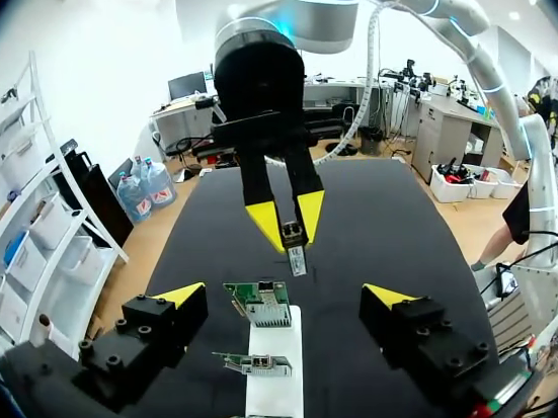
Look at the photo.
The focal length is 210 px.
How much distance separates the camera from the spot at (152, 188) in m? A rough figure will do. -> approximately 1.7 metres
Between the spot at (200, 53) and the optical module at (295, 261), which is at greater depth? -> the spot at (200, 53)
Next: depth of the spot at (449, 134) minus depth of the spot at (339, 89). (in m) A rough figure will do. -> approximately -1.1 metres
